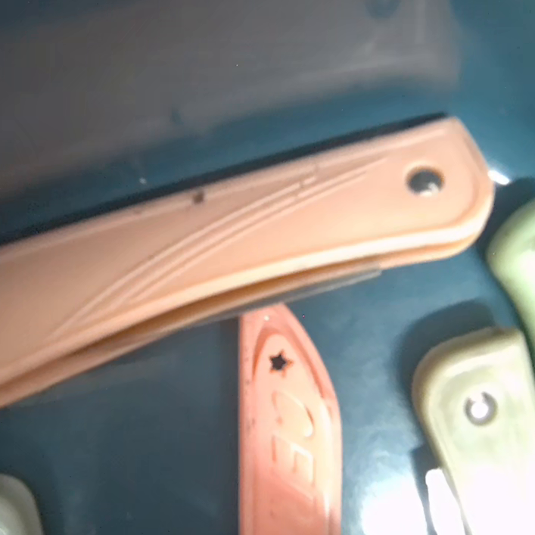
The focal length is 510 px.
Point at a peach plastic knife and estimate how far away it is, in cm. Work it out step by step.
Location: (35, 311)
Edges: (152, 201), (194, 323)
Apparent size = √((194 − 152)² + (323 − 201)²) = 129 px
Actual size ≈ 1.9 cm
Depth = focal length × actual size ÷ apparent size = 510 × 1.9 ÷ 129 = 7.5 cm
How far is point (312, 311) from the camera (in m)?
0.09
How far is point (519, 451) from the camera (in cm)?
8.9
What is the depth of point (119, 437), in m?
0.09
